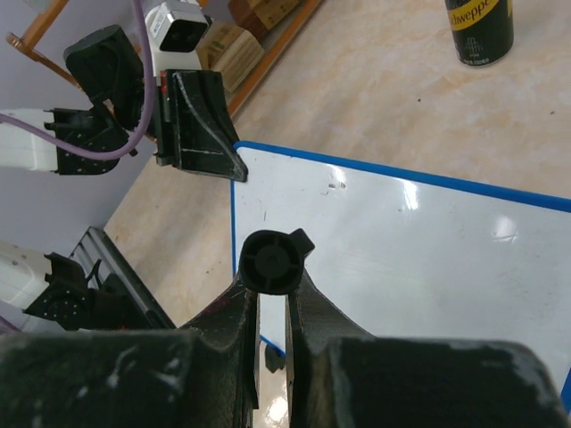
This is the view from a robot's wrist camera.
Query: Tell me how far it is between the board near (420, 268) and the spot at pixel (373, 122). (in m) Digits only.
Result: 0.273
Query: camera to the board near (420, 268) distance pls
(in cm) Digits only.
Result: 23.0
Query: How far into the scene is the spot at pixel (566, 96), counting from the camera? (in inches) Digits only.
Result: 13.0
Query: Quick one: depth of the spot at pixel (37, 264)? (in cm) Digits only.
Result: 46.5
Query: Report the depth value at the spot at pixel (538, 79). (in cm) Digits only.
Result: 35.1
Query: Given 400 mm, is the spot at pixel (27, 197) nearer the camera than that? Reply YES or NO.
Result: NO.
